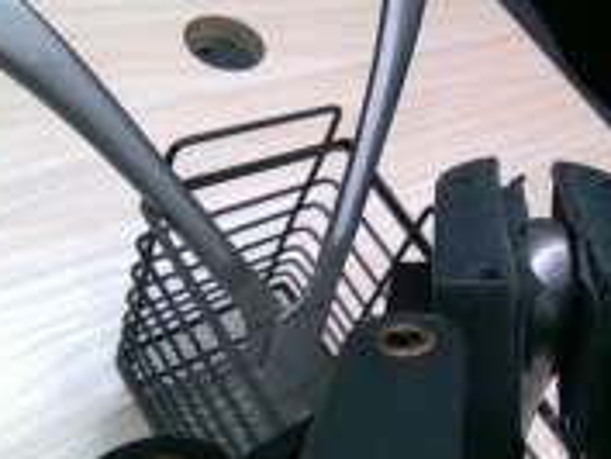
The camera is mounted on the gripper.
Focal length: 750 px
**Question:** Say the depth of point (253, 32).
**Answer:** 49.0 centimetres

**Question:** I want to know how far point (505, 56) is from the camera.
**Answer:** 54.6 centimetres

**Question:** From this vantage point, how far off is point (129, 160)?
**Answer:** 22.6 centimetres

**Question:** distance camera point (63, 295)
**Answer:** 35.9 centimetres

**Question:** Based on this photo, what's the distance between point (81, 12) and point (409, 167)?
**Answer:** 21.0 centimetres

